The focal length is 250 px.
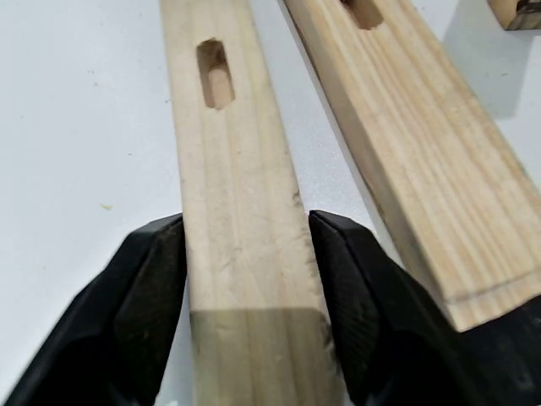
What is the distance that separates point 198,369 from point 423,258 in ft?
0.240

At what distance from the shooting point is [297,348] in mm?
67

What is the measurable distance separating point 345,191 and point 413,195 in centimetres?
2.3

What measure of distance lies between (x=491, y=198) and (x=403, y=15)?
3.13 inches

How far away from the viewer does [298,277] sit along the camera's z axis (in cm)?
7.3

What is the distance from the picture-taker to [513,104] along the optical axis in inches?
4.19

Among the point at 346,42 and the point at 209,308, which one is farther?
the point at 346,42

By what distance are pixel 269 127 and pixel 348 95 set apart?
0.031 metres

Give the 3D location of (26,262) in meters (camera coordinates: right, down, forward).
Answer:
(-0.093, 0.019, 0.098)

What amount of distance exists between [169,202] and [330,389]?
8.0 cm

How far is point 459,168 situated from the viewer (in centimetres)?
8.5

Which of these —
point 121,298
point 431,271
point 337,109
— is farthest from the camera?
point 337,109

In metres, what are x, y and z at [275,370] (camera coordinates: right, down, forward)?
(0.002, 0.041, 0.066)

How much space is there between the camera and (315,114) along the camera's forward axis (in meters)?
0.109

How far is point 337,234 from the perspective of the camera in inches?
2.85

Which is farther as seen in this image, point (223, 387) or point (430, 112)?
point (430, 112)

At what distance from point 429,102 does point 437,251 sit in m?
0.053

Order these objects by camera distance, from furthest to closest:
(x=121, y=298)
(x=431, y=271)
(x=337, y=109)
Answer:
1. (x=337, y=109)
2. (x=431, y=271)
3. (x=121, y=298)

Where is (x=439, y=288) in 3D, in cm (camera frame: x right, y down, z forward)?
(5.1, 2.2, 7.5)

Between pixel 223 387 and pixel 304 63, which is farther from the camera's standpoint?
pixel 304 63

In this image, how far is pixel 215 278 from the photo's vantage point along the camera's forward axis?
0.249 feet

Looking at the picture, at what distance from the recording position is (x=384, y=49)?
9.8cm

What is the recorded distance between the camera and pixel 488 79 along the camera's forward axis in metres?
0.111
